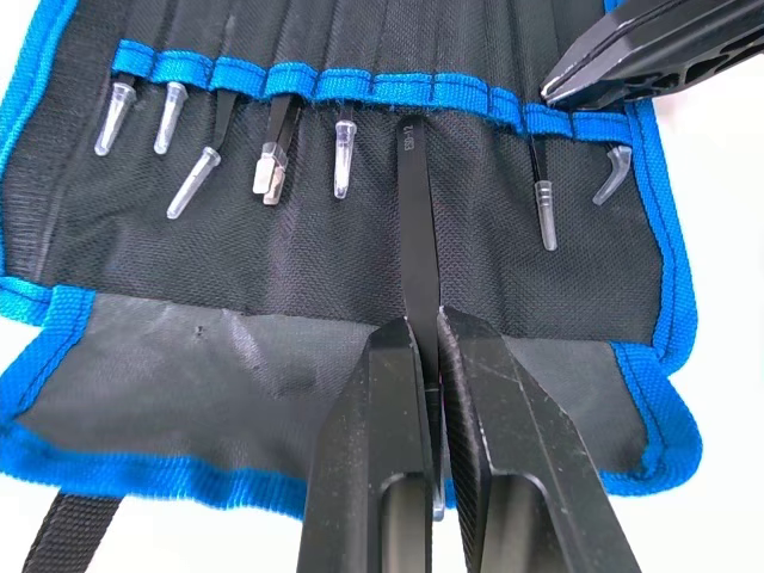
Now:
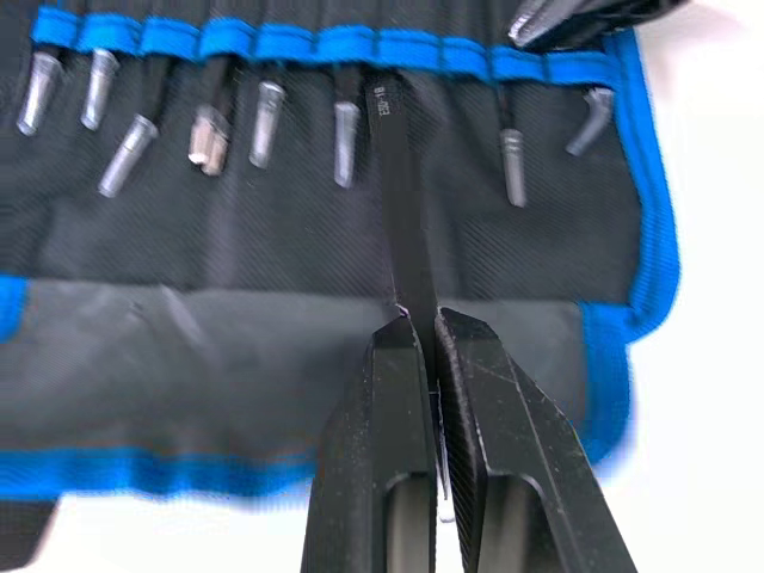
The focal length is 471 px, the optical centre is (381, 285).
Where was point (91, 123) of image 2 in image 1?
[160, 149]
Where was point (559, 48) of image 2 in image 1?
[585, 108]
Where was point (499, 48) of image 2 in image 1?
[531, 104]
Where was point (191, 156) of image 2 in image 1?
[253, 187]
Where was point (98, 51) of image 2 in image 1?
[171, 84]
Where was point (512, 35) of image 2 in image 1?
[543, 93]
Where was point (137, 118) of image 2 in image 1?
[205, 148]
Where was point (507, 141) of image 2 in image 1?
[541, 190]
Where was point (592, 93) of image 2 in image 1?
[615, 151]
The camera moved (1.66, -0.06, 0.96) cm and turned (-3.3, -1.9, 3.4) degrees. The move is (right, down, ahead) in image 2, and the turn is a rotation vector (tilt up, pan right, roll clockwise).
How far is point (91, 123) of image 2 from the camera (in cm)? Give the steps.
Match in image 1: (160, 149)
Lens distortion: small
Without the rotation = (160, 149) rotated by (3.3, 1.9, -3.4) degrees = (167, 134)
Disparity in x = 167 - 91 = 76 px
Pixels from centre = 167 - 381 = -214 px
Depth = (focal length · move right - pixels from centre · move ahead) / disparity = (471 · 1.66 - (-214) · 0.96) / 76 = (781.86 - (-205.44)) / 76 = 987.3 / 76 = 13.0 cm
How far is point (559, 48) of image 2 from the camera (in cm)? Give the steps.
Match in image 1: (585, 108)
Lens distortion: small
Without the rotation = (585, 108) rotated by (3.3, 1.9, -3.4) degrees = (597, 61)
Disparity in x = 597 - 559 = 38 px
Pixels from centre = 597 - 381 = 216 px
Depth = (focal length · move right - pixels from centre · move ahead) / disparity = (471 · 1.66 - 216 · 0.96) / 38 = (781.86 - 207.36) / 38 = 574.5 / 38 = 15.1 cm
